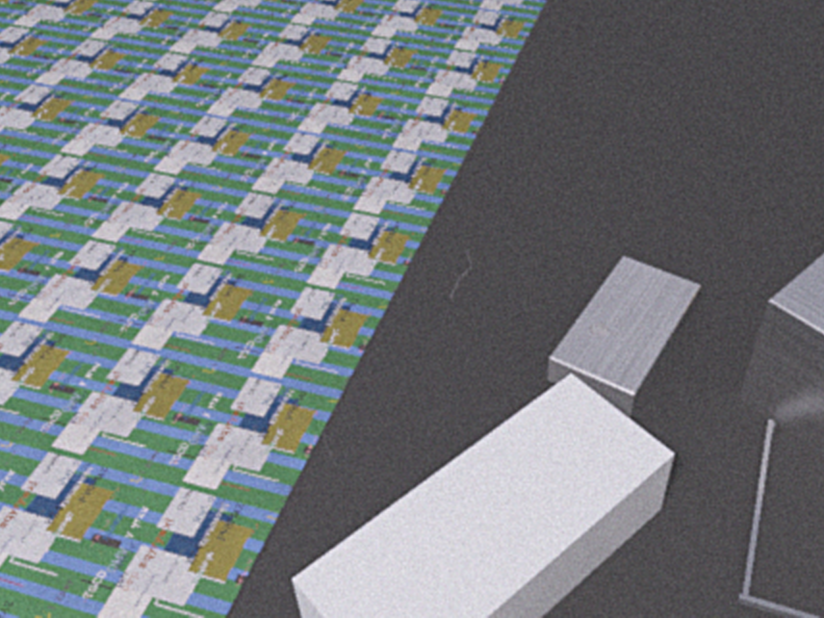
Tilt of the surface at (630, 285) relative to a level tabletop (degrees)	0
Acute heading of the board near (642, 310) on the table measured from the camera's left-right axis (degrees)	56
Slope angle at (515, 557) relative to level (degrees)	0
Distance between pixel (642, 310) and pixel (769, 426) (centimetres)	6.0
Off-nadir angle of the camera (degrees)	45
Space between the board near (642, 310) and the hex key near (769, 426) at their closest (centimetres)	4.1
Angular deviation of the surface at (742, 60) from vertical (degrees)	90
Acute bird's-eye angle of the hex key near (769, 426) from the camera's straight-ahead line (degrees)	25
